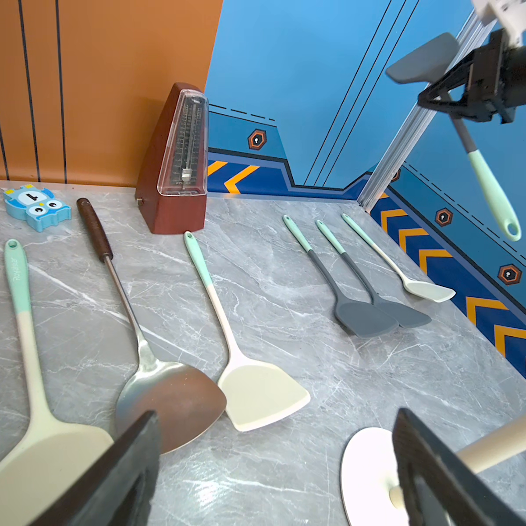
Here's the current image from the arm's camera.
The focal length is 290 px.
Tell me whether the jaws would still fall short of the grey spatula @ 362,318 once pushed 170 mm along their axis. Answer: Yes
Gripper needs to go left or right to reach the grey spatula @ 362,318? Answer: Right
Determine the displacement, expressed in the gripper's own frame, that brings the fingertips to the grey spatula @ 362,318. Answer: 140 mm to the right, 218 mm down and 333 mm forward
